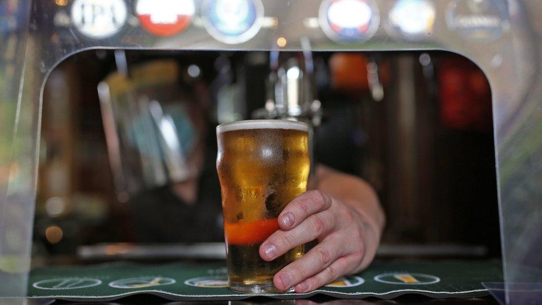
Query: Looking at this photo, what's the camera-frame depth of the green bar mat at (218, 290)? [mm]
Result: 645 mm
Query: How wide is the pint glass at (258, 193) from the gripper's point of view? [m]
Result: 0.070 m
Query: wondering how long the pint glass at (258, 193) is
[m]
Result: 0.148 m
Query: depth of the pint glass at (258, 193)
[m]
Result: 0.623 m
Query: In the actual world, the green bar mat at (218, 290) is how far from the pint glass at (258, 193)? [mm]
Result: 96 mm
